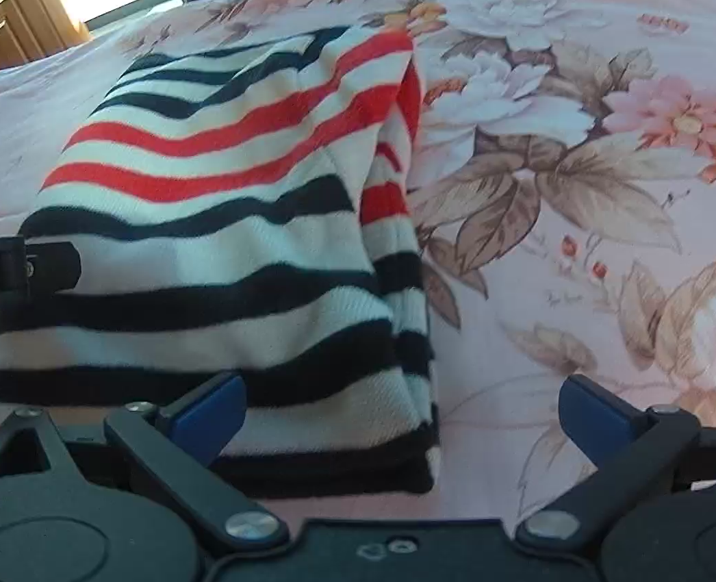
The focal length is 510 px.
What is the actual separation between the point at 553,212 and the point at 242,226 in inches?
5.32

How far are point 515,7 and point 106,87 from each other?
1.238 feet

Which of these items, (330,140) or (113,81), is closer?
(330,140)

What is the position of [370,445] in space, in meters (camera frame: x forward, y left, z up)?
(0.143, -0.003, -0.045)

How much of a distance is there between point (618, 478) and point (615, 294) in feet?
0.445

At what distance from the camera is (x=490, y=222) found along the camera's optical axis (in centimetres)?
22.2

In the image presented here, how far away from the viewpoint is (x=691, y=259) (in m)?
0.182

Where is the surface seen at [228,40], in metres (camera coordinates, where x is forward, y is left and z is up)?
(0.410, 0.121, 0.223)

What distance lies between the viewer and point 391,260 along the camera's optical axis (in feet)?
0.612

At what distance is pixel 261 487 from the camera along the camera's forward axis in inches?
6.55

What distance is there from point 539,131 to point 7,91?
2.149 ft

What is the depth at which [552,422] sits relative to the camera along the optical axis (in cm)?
16.4

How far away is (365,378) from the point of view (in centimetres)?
14.7

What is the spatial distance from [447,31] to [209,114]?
0.601 feet

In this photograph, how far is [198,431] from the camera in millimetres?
107

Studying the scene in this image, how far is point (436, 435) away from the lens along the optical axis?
170 mm

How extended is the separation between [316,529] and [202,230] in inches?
6.37

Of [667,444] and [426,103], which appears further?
[426,103]

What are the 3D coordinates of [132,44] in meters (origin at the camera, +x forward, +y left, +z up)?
(0.470, 0.252, 0.260)

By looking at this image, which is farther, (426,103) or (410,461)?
(426,103)

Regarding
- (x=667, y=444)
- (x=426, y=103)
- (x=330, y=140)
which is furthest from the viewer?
(x=426, y=103)

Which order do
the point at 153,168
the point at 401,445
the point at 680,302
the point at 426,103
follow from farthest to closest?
the point at 426,103 → the point at 153,168 → the point at 680,302 → the point at 401,445

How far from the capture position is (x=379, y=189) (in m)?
0.205
